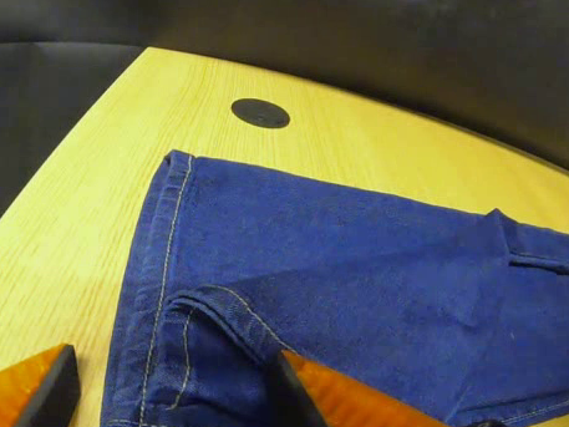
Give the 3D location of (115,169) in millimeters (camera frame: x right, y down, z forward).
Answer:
(-105, -31, 231)

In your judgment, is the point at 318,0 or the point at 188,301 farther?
the point at 318,0

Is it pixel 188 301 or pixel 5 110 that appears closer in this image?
pixel 188 301

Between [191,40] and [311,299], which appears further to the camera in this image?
[191,40]

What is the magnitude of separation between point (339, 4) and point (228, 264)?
1.126ft

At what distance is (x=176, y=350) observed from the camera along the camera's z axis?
14.4cm

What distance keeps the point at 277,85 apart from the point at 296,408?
372mm

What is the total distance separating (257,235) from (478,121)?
0.420 m

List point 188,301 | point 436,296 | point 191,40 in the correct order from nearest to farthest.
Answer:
point 188,301 < point 436,296 < point 191,40

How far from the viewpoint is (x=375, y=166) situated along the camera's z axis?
0.330 meters

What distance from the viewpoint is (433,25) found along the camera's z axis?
1.264 feet

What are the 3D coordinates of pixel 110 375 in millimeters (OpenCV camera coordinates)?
(-64, 73, 133)

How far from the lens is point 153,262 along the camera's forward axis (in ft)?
0.598

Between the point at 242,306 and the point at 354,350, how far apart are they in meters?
0.058

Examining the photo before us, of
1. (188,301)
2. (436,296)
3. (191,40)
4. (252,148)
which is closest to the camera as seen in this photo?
(188,301)

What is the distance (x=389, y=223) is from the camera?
263mm

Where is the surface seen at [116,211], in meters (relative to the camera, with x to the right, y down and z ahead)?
(-0.091, -0.001, 0.204)

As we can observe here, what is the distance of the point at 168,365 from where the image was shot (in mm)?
138

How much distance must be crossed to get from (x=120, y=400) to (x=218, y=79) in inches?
13.73

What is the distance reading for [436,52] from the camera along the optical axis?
1.353 ft

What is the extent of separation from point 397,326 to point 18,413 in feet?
0.569

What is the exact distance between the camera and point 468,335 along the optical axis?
205mm

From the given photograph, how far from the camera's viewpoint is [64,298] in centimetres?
15.4
